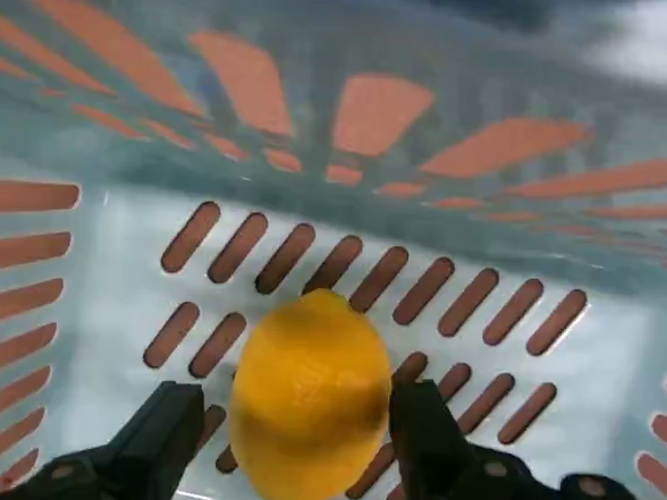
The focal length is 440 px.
The distance from the yellow fruit at (307, 396) to the spot at (120, 134) is 11.6 centimeters.
The distance from the spot at (284, 400) to the spot at (567, 344) is 14.1 centimeters.
The distance from the spot at (144, 433) to the spot at (515, 251) is 16.6 centimeters.
The distance from the spot at (150, 251) to the spot at (289, 167) is 8.7 centimeters.
The spot at (150, 251) is at a depth of 19.7 centimeters.
Seen from the camera, the yellow fruit at (307, 396) lies at a depth of 14.7 centimeters.
In this image, the depth of the spot at (284, 400) is roughly 14.9 centimeters.
